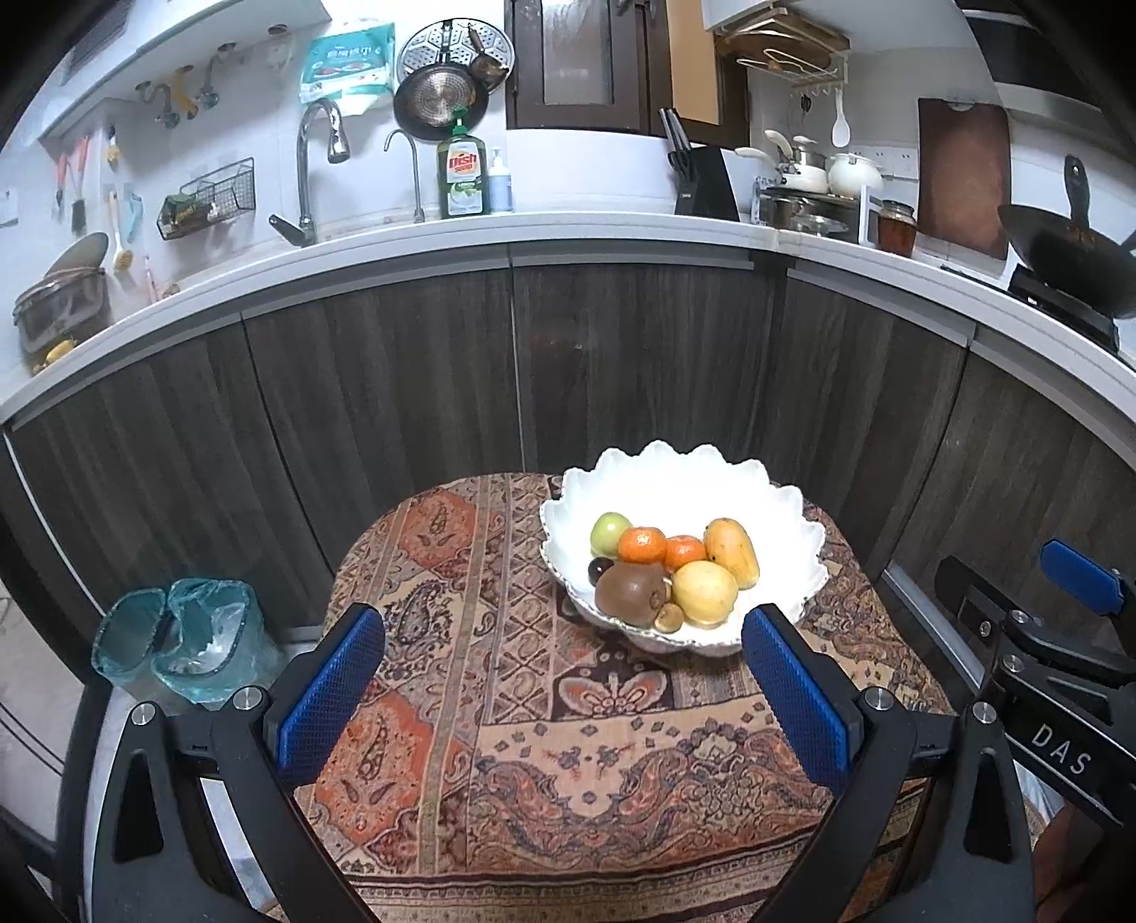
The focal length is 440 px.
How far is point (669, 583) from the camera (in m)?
0.382
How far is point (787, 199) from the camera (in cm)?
87.9
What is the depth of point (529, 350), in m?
0.614
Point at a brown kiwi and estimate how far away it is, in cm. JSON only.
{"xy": [630, 593], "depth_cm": 35.1}
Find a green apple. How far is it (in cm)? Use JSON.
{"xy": [609, 533], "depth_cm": 42.3}
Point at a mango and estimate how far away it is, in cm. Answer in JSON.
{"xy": [732, 552], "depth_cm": 39.8}
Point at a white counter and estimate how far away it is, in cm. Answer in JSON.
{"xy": [498, 235], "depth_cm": 49.2}
